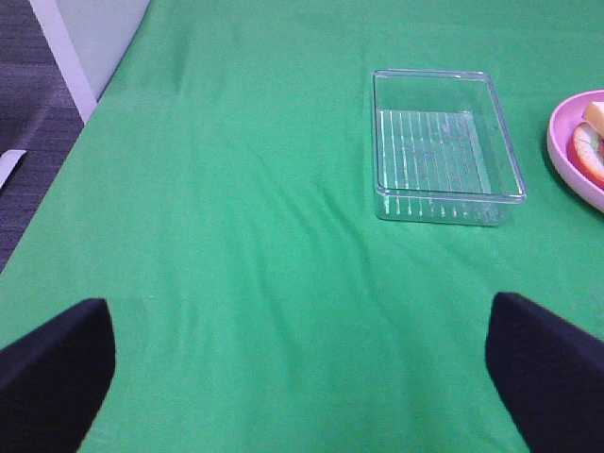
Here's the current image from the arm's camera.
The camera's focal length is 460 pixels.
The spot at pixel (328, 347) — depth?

0.37 metres

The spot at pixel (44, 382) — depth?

0.09 metres

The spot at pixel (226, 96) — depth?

0.58 metres

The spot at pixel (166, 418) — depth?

0.34 metres

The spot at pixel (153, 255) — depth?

0.43 metres

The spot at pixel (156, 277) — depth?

0.42 metres

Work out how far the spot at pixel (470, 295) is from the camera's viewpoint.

0.41 metres

